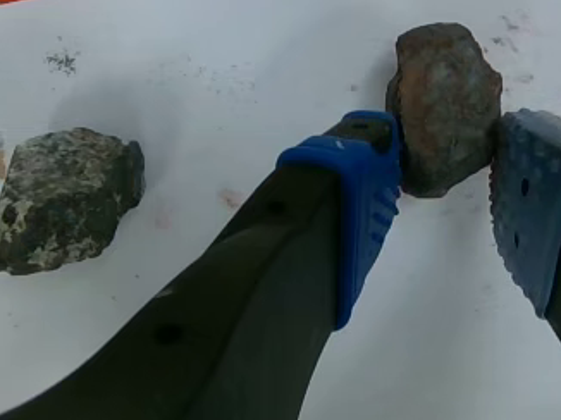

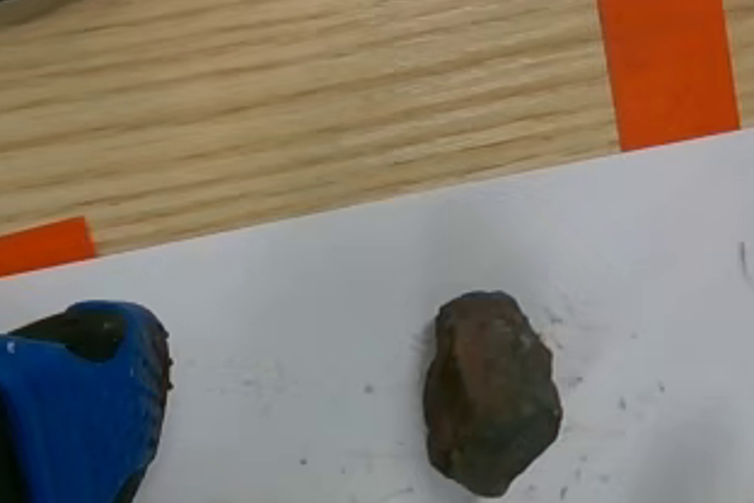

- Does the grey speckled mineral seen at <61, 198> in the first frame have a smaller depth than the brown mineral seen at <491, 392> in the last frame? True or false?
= true
